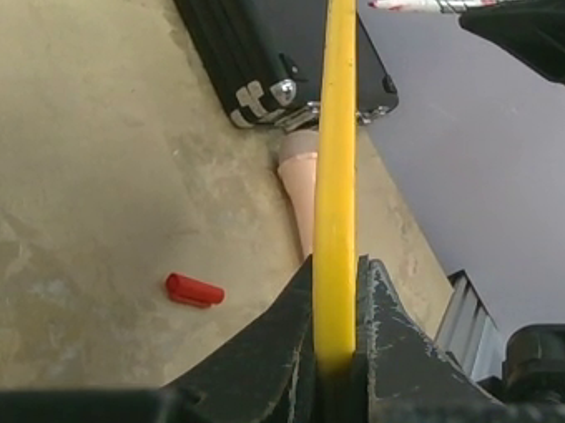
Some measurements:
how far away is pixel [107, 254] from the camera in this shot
37.7 cm.
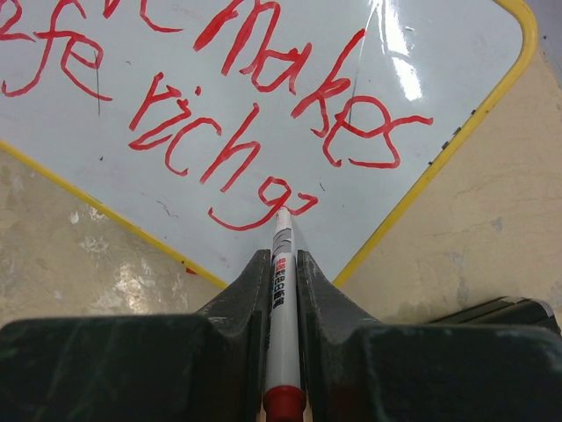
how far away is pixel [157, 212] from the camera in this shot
21.6 cm.
